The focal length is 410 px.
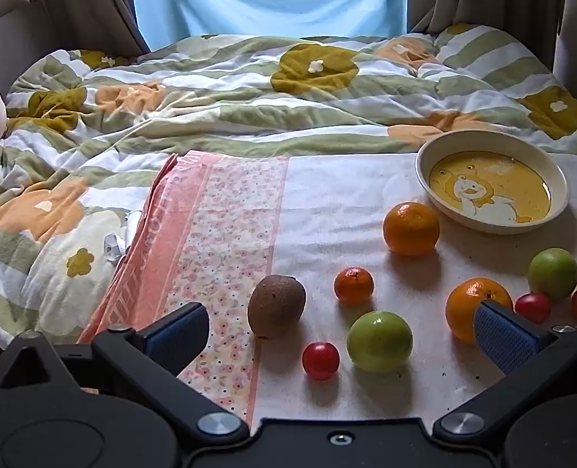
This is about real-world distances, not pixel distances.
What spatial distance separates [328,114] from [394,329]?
2.547 ft

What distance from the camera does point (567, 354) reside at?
0.08m

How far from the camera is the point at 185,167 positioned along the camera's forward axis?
59.7cm

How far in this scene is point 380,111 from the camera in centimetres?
98.1

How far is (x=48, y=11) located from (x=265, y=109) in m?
1.25

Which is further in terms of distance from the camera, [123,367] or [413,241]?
[413,241]

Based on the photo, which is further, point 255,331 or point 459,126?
point 459,126

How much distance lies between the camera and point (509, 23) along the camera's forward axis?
1.28 meters

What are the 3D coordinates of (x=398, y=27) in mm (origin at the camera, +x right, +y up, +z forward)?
(446, 872, 1539)

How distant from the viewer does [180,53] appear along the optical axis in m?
1.43

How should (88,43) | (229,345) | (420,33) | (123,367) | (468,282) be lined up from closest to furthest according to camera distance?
1. (123,367)
2. (468,282)
3. (229,345)
4. (420,33)
5. (88,43)

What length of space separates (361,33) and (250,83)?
706mm

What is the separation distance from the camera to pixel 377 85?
3.315 feet

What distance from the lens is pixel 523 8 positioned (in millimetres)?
1225

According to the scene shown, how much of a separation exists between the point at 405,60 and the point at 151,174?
844 millimetres

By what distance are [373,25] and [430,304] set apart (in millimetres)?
1513

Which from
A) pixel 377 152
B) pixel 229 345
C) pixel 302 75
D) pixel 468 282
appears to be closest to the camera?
pixel 468 282

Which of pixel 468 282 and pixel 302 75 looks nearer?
pixel 468 282

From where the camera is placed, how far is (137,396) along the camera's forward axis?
7.8 cm

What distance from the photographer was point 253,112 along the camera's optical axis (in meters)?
1.03

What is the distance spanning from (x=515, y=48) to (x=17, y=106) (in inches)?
64.63

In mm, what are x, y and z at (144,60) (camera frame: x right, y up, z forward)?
(-608, 692, 1510)

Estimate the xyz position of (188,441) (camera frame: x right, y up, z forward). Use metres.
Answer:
(-0.018, -0.036, 0.064)
